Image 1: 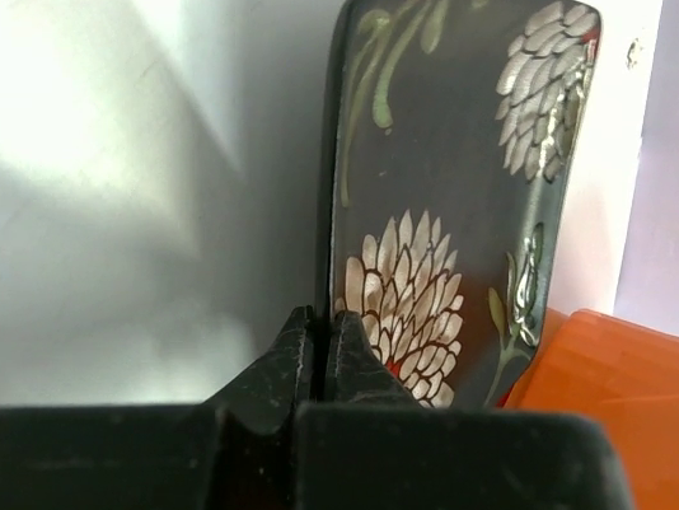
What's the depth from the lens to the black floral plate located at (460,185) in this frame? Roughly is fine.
Approximately 19 centimeters.

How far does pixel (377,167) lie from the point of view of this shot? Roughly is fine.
The depth is 15 centimeters.

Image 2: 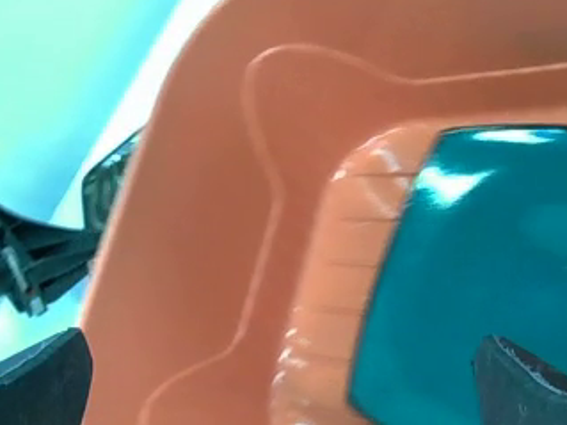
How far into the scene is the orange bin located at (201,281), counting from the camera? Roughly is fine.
Its depth is about 41 centimeters.

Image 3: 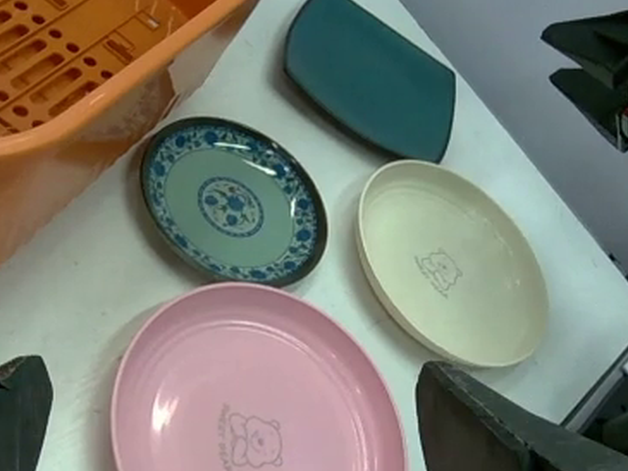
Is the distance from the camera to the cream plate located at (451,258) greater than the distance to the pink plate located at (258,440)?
yes

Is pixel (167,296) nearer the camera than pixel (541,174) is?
yes

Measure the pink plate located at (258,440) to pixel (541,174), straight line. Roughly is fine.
About 56 centimeters apart.

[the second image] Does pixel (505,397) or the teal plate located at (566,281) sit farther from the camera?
The teal plate located at (566,281) is deeper.

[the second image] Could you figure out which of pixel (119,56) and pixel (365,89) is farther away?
Pixel (119,56), by depth.

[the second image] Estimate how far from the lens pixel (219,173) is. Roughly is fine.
The depth is 42 centimeters.

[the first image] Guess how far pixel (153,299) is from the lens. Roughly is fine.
13 centimeters or so.

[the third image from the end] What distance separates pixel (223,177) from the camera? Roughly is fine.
Maybe 13 centimeters.

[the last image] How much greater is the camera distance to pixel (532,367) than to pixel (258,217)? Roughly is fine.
Looks like 8 centimeters.

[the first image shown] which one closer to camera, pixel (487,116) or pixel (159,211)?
That's pixel (159,211).

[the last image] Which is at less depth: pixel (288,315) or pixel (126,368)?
Pixel (126,368) is in front.

